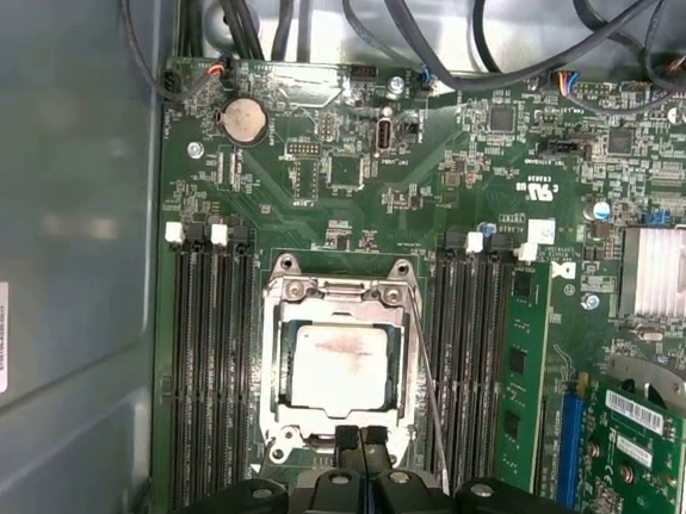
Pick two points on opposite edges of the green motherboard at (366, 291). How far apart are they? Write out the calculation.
True size ≈ 22.7 cm
Endpoints: (158, 288), (634, 297)
Size in pixels = √((634 - 158)² + (297 - 288)²) = 476 px
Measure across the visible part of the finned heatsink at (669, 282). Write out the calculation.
True size ≈ 4.2 cm
Endpoints: (669, 229), (669, 317)
Size in pixels = 317 - 229 = 88 px
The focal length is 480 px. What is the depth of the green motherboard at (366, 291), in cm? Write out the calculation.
Distance = focal length · true size / size in pixels = 480 · 22.7 / 476 = 22.9 cm
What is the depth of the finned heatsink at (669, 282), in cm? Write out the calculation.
Distance = focal length · true size / size in pixels = 480 · 4.2 / 88 = 22.9 cm
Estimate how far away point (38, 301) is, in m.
0.141
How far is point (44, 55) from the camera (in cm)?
13.7
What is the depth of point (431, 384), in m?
0.227
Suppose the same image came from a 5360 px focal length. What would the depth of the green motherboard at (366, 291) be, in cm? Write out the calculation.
Distance = focal length · true size / size in pixels = 5360 · 22.7 / 476 = 255.6 cm
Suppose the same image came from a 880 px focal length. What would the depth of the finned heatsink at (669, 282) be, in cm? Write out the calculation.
Distance = focal length · true size / size in pixels = 880 · 4.2 / 88 = 42.0 cm
